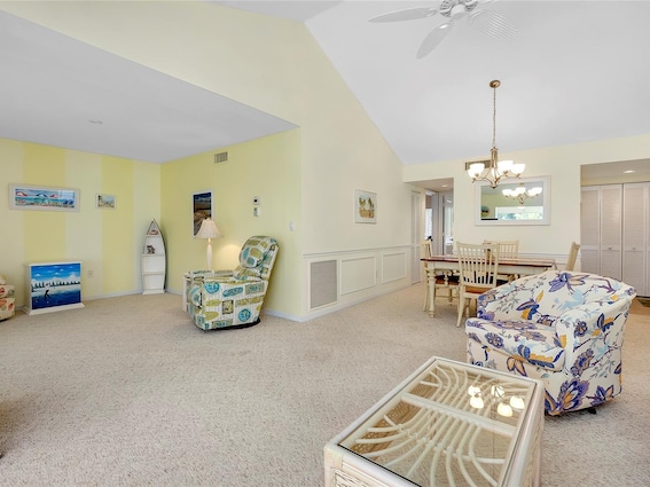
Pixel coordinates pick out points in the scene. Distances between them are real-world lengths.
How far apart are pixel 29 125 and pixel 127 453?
4.35 m

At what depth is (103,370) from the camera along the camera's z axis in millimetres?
2591

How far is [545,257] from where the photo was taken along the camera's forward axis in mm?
5029

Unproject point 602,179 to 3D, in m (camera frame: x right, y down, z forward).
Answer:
(5.02, -1.17, 5.78)

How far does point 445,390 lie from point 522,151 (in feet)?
16.4

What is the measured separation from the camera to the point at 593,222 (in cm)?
597

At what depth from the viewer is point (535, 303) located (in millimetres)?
2487

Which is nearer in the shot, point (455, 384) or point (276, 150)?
point (455, 384)

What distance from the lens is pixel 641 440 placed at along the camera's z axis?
1.74 meters

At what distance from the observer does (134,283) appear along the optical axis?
5.84 m

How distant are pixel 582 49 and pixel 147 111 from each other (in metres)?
4.90

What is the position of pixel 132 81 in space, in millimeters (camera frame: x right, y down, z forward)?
(-1739, -1460, 2842)

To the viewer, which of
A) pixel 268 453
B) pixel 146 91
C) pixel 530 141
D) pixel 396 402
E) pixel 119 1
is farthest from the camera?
pixel 530 141

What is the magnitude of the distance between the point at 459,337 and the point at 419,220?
12.9 ft

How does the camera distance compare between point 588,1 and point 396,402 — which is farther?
point 588,1

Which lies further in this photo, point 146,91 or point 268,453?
point 146,91

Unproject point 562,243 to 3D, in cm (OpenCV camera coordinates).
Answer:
(365, 0, 492)

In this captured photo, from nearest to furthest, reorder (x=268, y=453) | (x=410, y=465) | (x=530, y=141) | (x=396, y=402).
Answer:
(x=410, y=465) → (x=396, y=402) → (x=268, y=453) → (x=530, y=141)

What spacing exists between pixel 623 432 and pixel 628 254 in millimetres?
5414

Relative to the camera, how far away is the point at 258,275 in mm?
3971

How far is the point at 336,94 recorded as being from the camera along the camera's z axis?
4.57 m

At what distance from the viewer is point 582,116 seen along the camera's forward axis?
433 centimetres

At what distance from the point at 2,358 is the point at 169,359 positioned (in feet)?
4.85
